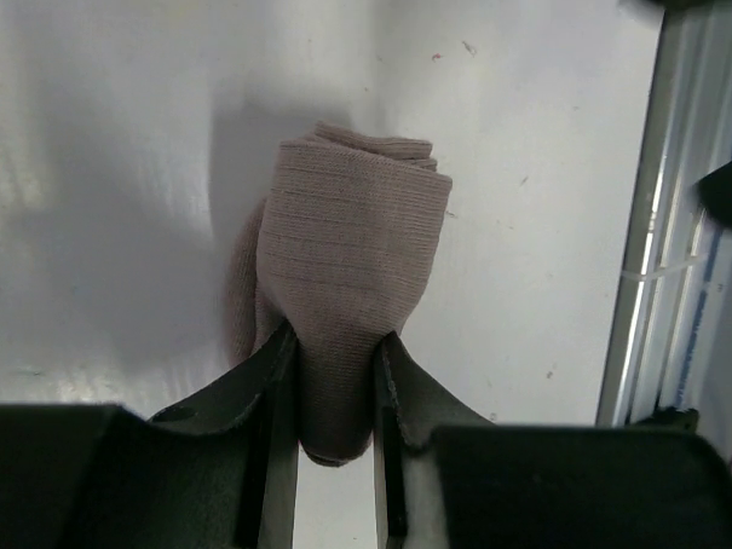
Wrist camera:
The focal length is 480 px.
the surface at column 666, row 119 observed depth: 229mm
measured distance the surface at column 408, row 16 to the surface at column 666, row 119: 154mm
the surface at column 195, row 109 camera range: 127mm
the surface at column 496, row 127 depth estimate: 180mm
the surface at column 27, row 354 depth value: 123mm
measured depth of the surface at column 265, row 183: 142mm
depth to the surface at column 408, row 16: 150mm
